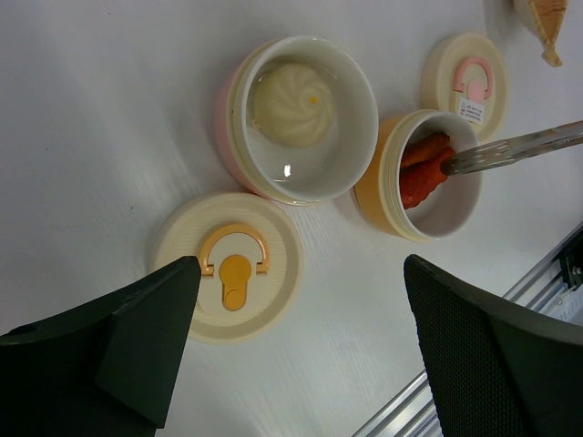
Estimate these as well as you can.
Scanning this photo from bottom to top, which do you reach first, the orange handle or the pale beige ball?
the orange handle
Cropping slivers off the image's upper edge, which object is lost sooner, the orange handle or the pale beige ball?
the pale beige ball
